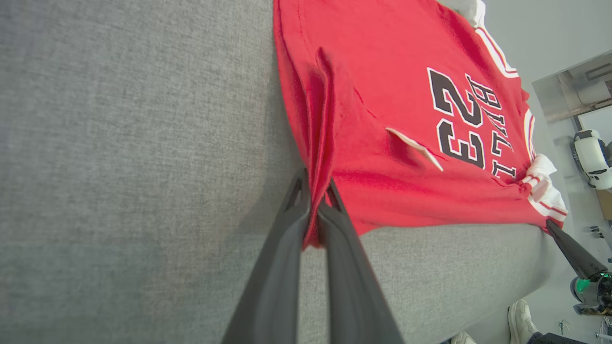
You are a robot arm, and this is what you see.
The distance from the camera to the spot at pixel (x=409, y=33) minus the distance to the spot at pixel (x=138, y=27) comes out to 4.6 inches.
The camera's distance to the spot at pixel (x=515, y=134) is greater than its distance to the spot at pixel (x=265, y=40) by 6.7 inches.
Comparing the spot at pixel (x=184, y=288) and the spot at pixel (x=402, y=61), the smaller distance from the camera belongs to the spot at pixel (x=184, y=288).
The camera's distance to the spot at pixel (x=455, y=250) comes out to 7.6 inches.
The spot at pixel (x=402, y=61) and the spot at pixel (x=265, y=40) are 5.1 inches apart.
